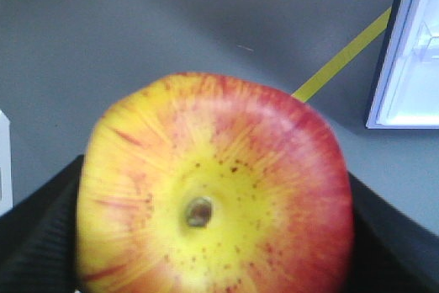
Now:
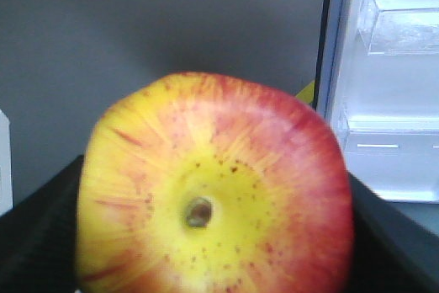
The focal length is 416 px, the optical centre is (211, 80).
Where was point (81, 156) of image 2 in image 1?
on the gripper
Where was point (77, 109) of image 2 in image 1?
[138, 65]
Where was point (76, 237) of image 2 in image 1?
on the gripper
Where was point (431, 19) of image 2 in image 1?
out of view
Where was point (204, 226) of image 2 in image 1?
moved
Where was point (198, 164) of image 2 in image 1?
moved
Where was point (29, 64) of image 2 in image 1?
[86, 28]
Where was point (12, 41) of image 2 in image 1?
[66, 9]
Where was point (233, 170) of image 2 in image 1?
moved
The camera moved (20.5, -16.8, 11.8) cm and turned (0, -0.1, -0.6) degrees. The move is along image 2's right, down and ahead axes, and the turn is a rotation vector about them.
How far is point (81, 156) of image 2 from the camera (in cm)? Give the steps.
Same point in image 1: it moves with the camera, so can't triangulate
Estimated depth ~ 10.7 cm
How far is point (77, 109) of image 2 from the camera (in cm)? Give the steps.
Same point in image 1: (138, 65)
Lens distortion: small
With the camera's turn undone = (138, 65) rotated by (0, 0.1, 0.6) degrees = (139, 64)
Shift in x = 139 - 77 = 62 px
Pixels from centre = 139 - 211 = -72 px
Depth = (focal length * move right - pixels from centre * move ahead) / shift = (416 * 20.5 - (-72) * 11.8) / 62 = (8528 - (-849.6)) / 62 = 9377.6 / 62 = 151.3 cm
